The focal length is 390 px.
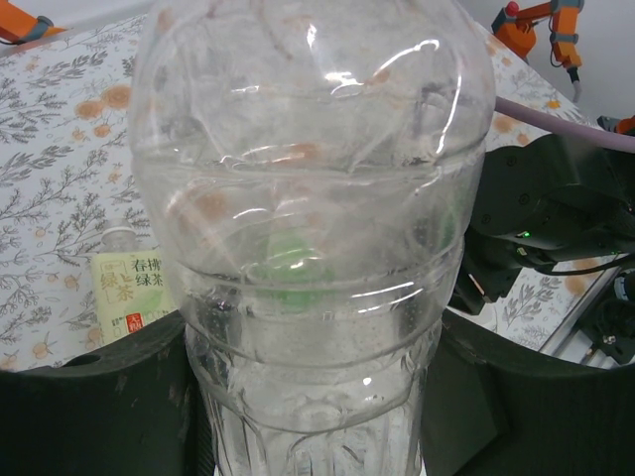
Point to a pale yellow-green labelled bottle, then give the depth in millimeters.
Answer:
[127, 289], 350 millimeters

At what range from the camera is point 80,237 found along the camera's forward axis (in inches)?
16.44

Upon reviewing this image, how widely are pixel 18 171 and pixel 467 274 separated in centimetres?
49.5

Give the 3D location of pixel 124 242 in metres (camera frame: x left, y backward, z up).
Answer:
(0.191, -0.391, -0.004)

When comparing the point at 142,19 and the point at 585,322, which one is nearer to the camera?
the point at 585,322

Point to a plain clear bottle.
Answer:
(313, 198)

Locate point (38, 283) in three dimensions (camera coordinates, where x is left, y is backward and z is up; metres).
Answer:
(0.280, -0.390, -0.045)

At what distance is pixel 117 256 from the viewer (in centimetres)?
36.4

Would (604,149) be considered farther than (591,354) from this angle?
No

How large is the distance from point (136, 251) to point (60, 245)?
0.09 metres

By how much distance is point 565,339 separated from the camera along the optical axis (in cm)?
47.1

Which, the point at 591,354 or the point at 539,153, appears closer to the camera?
the point at 539,153

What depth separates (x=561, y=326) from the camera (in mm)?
478

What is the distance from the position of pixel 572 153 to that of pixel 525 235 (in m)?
0.05

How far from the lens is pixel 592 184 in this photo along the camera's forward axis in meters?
0.21

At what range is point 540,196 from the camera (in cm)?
21.8

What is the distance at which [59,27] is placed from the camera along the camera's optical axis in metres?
0.55

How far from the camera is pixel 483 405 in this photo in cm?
6.8

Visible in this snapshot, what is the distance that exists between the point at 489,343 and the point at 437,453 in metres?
0.04
